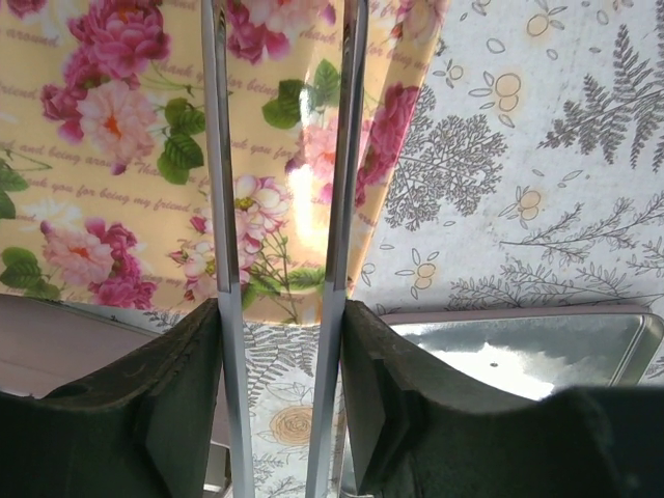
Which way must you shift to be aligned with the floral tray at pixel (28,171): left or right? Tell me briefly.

Hmm, left.

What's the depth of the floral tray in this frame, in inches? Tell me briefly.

Close to 7.4 in.

